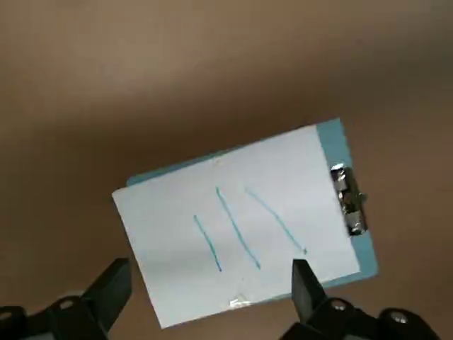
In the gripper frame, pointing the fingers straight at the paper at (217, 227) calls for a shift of 1.0 cm to the left and 5.4 cm down.
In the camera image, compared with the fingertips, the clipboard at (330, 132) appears higher.
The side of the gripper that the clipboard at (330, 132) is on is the right.
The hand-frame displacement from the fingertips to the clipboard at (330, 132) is 14.4 cm to the right, 7.8 cm up and 22.8 cm forward.
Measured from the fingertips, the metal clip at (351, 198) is 27.7 cm away.
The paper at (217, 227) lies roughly 23.4 cm from the fingertips.
